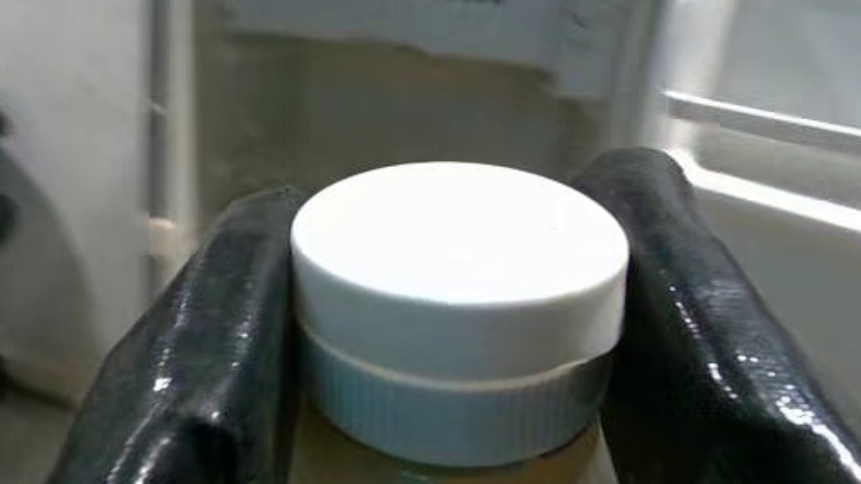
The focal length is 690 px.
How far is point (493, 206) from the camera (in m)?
0.08
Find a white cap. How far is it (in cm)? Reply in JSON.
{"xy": [459, 287], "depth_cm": 6.1}
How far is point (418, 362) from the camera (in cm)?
6.2
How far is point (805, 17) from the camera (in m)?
0.42
